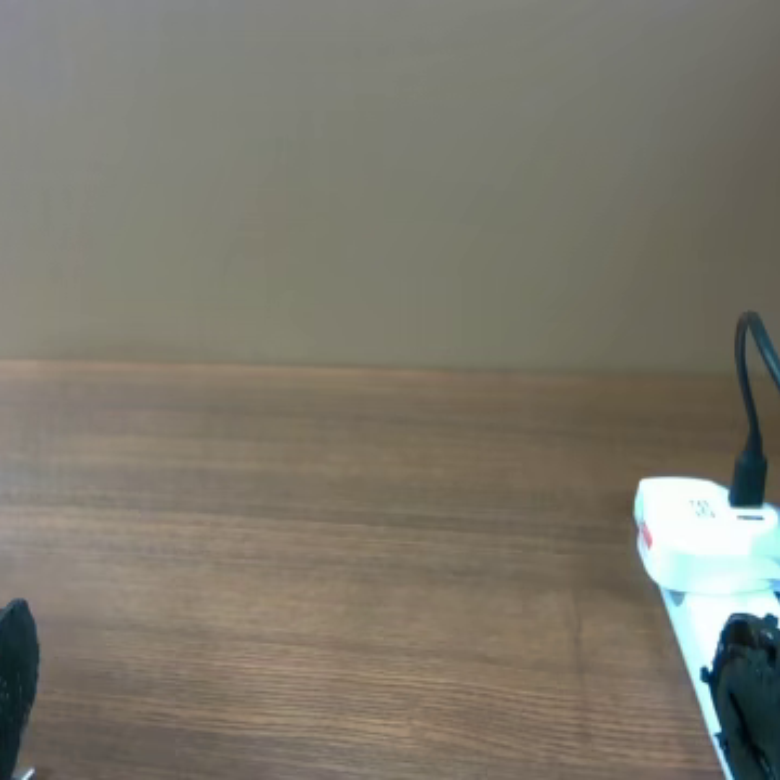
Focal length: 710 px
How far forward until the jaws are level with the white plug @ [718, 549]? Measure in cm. Looks like 19.6 centimeters.
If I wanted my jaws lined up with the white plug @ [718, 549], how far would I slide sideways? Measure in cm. It's 15.8 centimeters right.
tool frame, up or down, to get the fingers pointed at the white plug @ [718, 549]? Move the gripper down.
